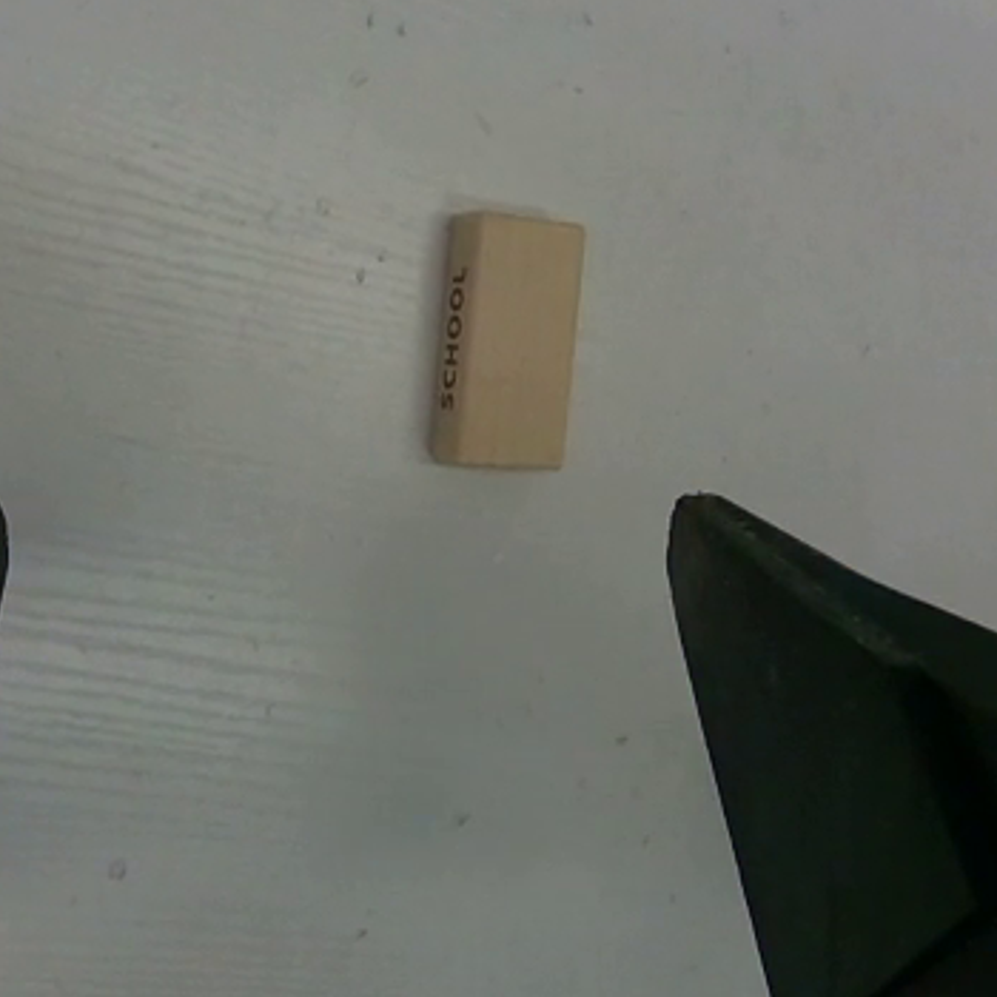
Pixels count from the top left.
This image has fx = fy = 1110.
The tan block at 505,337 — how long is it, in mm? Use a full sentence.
Based on the photo, the length of the tan block at 505,337 is estimated at 60 mm.
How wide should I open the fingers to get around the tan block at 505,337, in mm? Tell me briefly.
Edge to edge, the tan block at 505,337 spans 32 mm.
